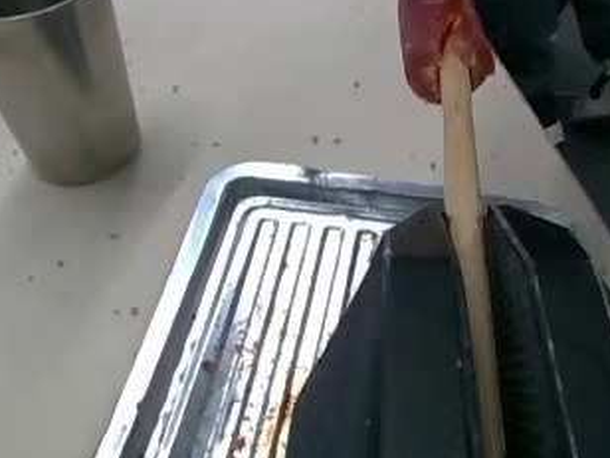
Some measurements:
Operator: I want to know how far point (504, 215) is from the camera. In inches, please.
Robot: ~3.4 inches
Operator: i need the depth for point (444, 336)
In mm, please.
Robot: ~68 millimetres
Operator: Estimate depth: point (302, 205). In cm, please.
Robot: ~29.2 centimetres
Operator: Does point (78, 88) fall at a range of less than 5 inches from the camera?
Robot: no
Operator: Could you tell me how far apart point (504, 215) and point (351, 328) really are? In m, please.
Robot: ~0.024 metres
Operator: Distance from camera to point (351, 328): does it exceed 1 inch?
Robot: yes
